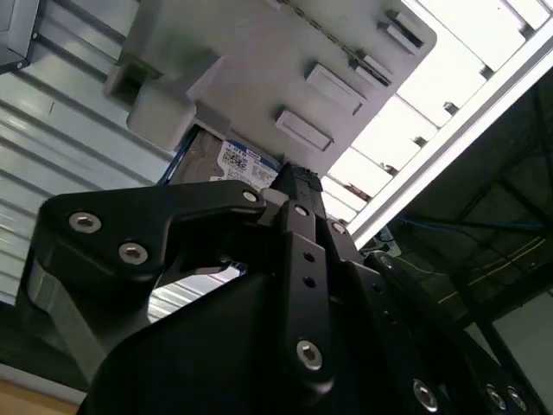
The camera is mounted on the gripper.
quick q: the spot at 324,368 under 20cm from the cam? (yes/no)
Yes.
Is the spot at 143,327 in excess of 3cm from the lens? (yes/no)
Yes.
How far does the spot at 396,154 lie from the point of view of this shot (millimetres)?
Roughly 347mm.
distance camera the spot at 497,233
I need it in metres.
Roughly 1.367m.
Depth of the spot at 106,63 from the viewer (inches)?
Roughly 12.0in.
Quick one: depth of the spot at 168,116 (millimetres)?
Roughly 181mm.
